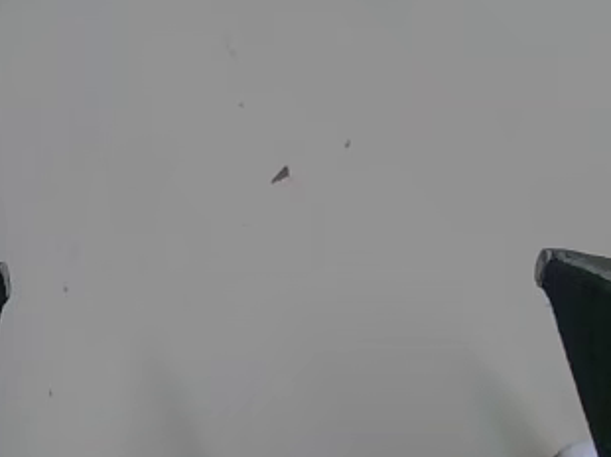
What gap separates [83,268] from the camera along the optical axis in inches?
7.91

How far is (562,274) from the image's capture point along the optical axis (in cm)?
10.4

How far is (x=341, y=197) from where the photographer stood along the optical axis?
21.6 centimetres

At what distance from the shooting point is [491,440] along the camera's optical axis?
18.1cm

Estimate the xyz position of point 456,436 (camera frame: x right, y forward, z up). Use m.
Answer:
(0.034, 0.182, -0.048)

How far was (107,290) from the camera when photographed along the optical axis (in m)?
0.198

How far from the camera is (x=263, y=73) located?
9.17 inches

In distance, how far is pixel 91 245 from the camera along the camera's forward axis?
204mm

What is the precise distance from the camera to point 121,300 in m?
0.198

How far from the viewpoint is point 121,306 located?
7.75 inches
